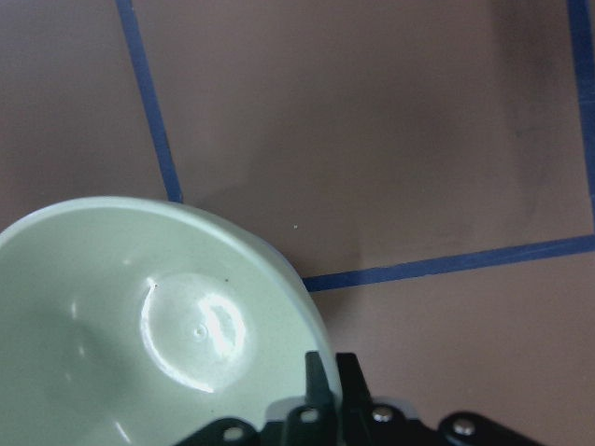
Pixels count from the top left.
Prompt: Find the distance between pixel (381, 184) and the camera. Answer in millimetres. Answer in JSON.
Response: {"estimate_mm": 255}

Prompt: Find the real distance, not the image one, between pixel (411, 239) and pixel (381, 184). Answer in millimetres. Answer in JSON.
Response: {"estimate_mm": 38}

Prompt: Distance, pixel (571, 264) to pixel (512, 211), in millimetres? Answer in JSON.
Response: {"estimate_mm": 46}

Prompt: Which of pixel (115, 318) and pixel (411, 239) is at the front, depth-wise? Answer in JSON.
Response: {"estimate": "pixel (115, 318)"}

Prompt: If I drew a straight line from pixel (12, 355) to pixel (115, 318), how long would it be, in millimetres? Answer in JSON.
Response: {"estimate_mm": 42}

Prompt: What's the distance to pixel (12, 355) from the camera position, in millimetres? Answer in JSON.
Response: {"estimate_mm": 186}

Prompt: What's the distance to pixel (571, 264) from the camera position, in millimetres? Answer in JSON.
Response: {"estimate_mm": 245}

